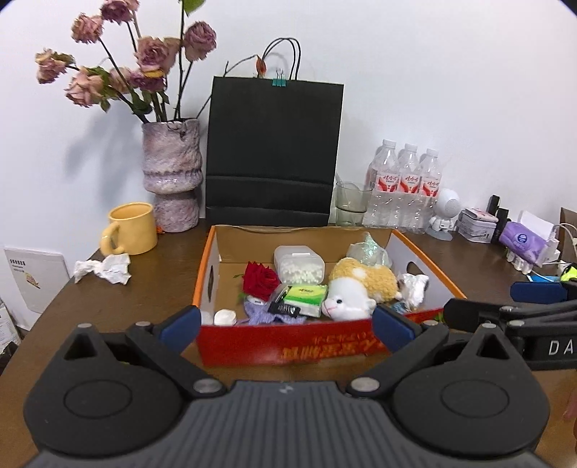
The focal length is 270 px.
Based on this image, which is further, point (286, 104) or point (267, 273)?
point (286, 104)

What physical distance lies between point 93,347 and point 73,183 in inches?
30.82

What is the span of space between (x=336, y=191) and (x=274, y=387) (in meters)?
0.600

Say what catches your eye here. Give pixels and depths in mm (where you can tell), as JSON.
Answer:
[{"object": "green tissue pack", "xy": [305, 295], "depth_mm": 348}, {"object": "clear wrapper", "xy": [370, 250]}, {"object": "yellow mug", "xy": [130, 234], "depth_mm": 437}, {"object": "black paper bag", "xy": [274, 151], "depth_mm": 494}, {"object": "plush toy", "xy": [361, 290], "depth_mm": 337}, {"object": "crumpled white tissue", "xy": [415, 288], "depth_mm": 352}]

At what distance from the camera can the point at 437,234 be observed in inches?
25.56

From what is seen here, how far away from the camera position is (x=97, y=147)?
55.2cm

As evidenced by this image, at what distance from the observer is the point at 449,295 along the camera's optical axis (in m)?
0.317

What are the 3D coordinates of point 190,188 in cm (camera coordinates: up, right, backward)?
(10.9, -19.6, -51.6)

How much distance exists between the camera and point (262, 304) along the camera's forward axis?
349 mm

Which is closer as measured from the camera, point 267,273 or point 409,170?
point 267,273

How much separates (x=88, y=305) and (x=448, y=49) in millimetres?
954

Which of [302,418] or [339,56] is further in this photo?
[339,56]

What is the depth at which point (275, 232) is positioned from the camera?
446mm

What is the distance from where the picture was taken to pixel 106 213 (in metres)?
0.633

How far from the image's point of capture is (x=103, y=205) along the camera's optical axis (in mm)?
623

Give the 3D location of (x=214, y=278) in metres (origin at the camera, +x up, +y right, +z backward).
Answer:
(-0.053, -0.105, -0.379)

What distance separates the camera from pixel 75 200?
0.606 m

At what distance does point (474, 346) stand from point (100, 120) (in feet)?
2.591
